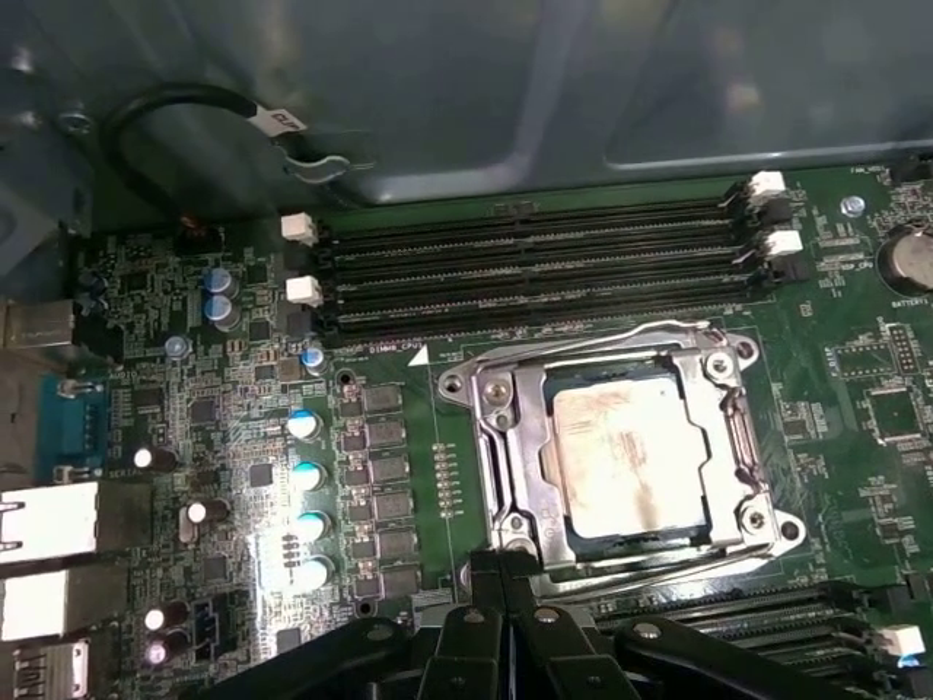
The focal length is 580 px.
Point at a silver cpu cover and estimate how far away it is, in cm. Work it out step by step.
Position in the image: (617, 438)
Opposite edges: (484, 481), (754, 438)
Apparent size = √((754 - 484)² + (481 - 438)²) = 273 px
Physical size ≈ 8.2 cm
Distance from the camera = focal length · physical size / apparent size = 580 · 8.2 / 273 = 17.4 cm
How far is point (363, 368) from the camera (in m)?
0.177
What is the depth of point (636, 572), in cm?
16.5
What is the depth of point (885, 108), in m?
0.178
